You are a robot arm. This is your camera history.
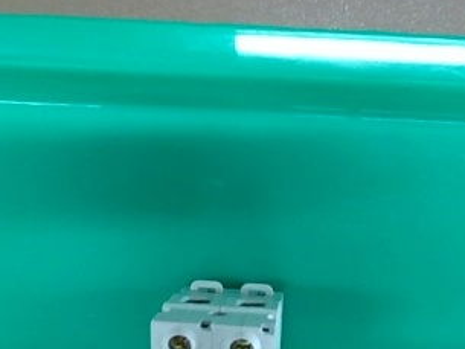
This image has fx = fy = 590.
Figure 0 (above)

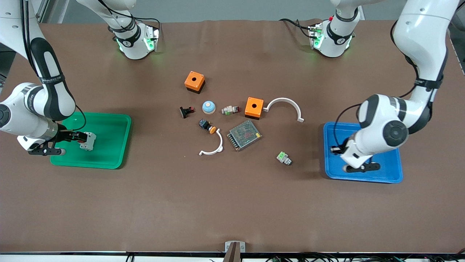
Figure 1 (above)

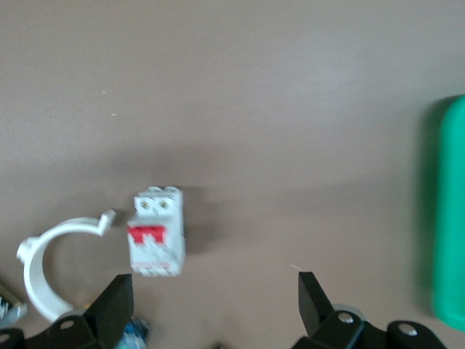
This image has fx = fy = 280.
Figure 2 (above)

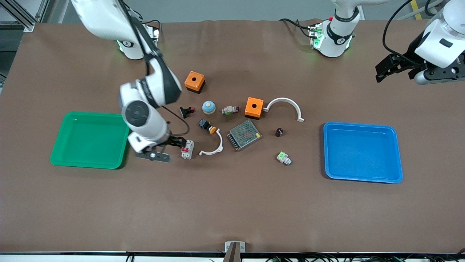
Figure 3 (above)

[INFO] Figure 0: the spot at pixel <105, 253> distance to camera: 21.1 cm.
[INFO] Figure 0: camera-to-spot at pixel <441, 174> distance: 19.5 cm.
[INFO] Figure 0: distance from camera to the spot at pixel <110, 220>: 20.9 cm.
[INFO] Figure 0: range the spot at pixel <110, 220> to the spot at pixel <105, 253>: 1.2 cm.
